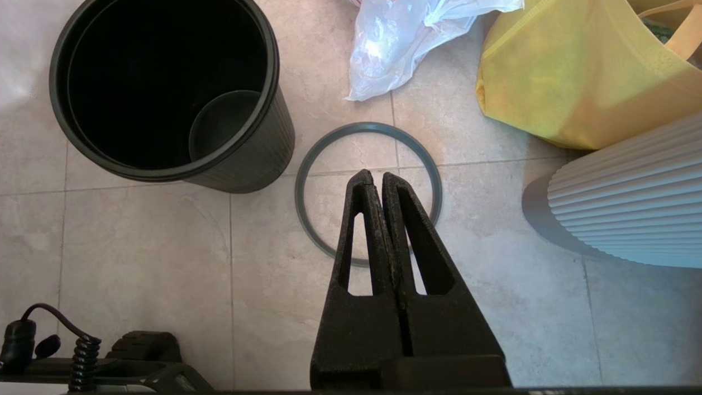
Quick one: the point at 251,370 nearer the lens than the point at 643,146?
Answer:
no
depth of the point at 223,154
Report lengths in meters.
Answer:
approximately 0.380 m
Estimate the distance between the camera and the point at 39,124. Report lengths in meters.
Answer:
approximately 0.663 m
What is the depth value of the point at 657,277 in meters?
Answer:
approximately 0.599 m
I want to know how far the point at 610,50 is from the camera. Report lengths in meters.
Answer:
approximately 0.371 m
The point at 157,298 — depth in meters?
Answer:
approximately 0.620 m
